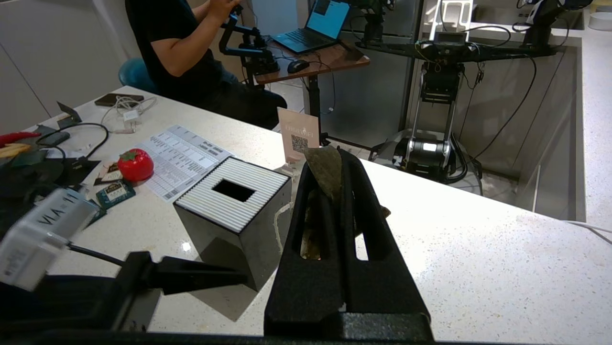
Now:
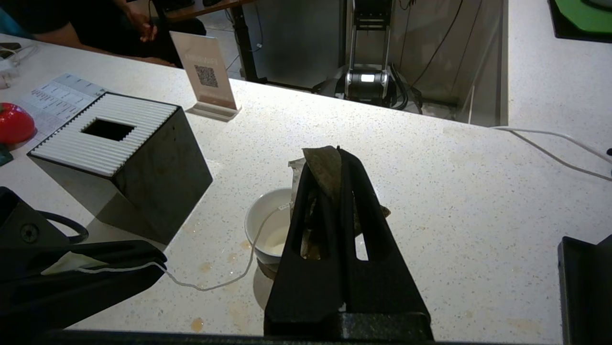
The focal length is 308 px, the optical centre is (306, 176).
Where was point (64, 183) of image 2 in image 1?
[190, 228]
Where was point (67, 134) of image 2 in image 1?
[201, 190]
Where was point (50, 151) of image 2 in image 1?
[190, 203]
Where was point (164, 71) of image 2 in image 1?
[257, 131]
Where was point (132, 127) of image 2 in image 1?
[252, 191]
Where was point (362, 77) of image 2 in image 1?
[424, 146]
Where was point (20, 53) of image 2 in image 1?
[143, 104]
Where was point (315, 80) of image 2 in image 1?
[375, 140]
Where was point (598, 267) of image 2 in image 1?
out of view
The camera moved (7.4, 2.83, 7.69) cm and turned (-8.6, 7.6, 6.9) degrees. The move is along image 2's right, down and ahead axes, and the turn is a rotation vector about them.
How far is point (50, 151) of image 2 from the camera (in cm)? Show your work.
Match in image 1: (190, 203)
Lens distortion: small
Corrected for the turn = (190, 203) rotated by (8.6, -7.6, -6.9) degrees = (143, 174)
Parallax in x = 143 - 50 = 93 px
Pixels from centre = 143 - 306 = -163 px
Depth = (focal length * move right - pixels from centre * move ahead) / parallax = (308 * 7.4 - (-163) * 7.69) / 93 = (2279.2 - (-1253.47)) / 93 = 3532.67 / 93 = 38.0 cm
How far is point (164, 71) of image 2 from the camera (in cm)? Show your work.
Match in image 1: (257, 131)
Lens distortion: small
Corrected for the turn = (257, 131) rotated by (8.6, -7.6, -6.9) degrees = (203, 89)
Parallax in x = 203 - 164 = 39 px
Pixels from centre = 203 - 306 = -103 px
Depth = (focal length * move right - pixels from centre * move ahead) / parallax = (308 * 7.4 - (-103) * 7.69) / 39 = (2279.2 - (-792.07)) / 39 = 3071.27 / 39 = 78.8 cm
